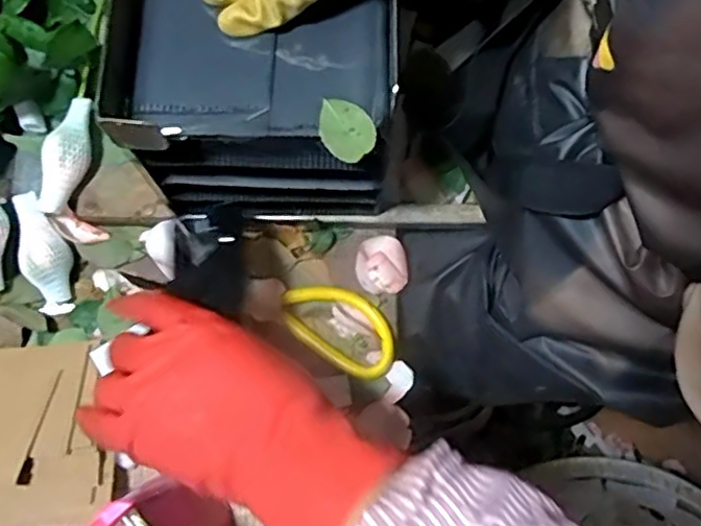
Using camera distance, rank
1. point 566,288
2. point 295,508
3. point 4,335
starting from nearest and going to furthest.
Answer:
point 295,508 → point 566,288 → point 4,335

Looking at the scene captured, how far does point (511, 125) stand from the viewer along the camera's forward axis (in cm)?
42.8

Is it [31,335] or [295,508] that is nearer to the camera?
[295,508]

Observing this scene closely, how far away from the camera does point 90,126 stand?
0.493m

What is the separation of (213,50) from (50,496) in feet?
0.994

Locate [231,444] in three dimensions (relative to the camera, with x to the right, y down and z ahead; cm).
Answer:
(-5.7, 8.7, 33.1)

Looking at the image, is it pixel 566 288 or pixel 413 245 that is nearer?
pixel 566 288

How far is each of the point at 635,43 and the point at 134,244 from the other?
1.335 ft

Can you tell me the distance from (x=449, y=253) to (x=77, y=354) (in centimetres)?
28.1

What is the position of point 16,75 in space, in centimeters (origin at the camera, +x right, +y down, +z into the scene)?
(-22.3, -12.6, 46.4)

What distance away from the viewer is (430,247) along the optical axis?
1.714 feet

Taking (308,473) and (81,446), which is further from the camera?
(81,446)

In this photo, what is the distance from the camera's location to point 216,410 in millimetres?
340

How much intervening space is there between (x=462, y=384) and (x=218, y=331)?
0.754 feet

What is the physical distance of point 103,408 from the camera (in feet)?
1.202

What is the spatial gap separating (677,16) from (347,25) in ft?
0.792

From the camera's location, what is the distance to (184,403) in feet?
1.133

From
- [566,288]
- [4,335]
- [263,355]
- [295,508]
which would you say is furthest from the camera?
[4,335]

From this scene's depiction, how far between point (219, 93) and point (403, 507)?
9.47 inches

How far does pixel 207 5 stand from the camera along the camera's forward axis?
0.400 meters

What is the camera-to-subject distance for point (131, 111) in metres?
0.378

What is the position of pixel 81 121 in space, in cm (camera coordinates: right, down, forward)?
(-19.0, -10.1, 48.9)

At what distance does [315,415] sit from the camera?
1.098 ft
